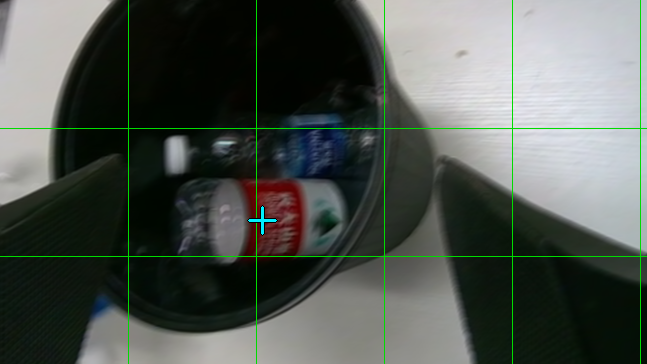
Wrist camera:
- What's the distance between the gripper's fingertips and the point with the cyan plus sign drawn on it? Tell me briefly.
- About 240 millimeters straight-line.
